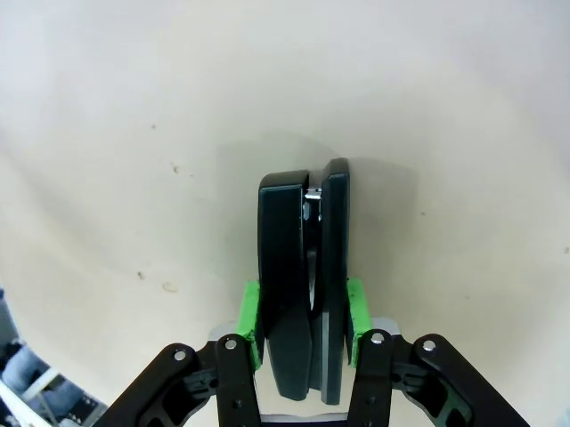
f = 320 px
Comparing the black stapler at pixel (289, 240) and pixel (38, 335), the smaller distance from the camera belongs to the black stapler at pixel (289, 240).
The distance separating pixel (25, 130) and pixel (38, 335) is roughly 25 centimetres.
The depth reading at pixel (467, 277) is 14 centimetres.
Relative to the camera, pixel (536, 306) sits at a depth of 13 centimetres.
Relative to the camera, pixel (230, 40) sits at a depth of 13 centimetres.
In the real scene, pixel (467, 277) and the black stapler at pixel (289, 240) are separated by 9 centimetres, point to point.
